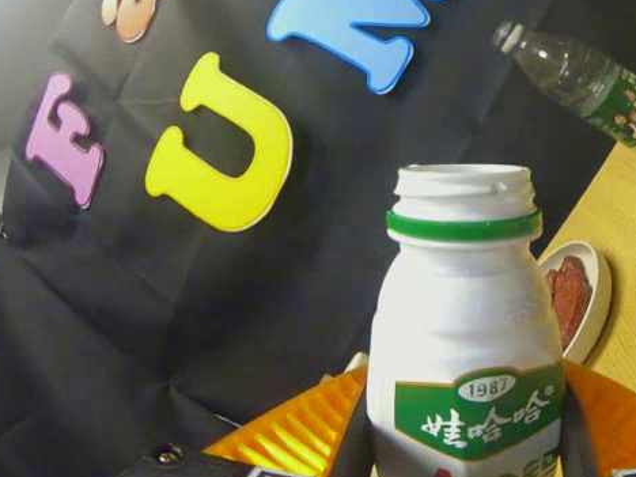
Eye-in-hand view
Relative to the camera, the surface at column 250, row 470 sits at a depth of 0.083 m.
Measured from the camera, the small white bottle at pixel column 465, row 363 is 0.094 m away.
From the viewpoint of this photo, the surface at column 230, row 330 is 0.962 m away.
The distance between the lens and the surface at column 624, row 398 is 0.094 m.
Measured point to point, the surface at column 421, row 214 and the small white bottle at pixel column 465, row 363 are 0.041 m apart.
The Euclidean distance from the surface at column 230, row 330 to the surface at column 351, row 163 measures 0.497 m.
The nearer to the camera, of the surface at column 508, row 330 and the surface at column 351, row 163, is the surface at column 508, row 330.
